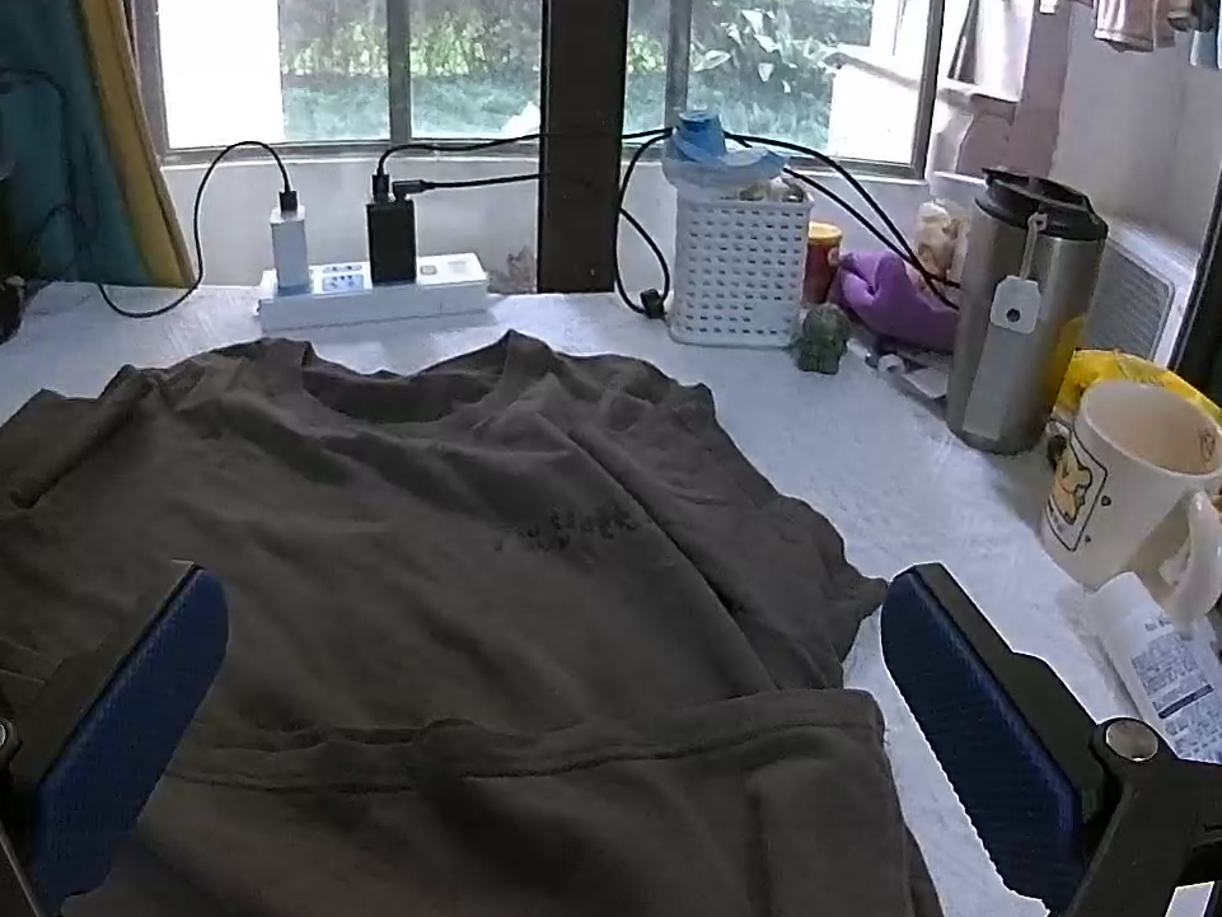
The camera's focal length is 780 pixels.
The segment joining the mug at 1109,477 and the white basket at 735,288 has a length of 0.304m.
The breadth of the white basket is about 0.096m.
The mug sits 0.306m from the camera.
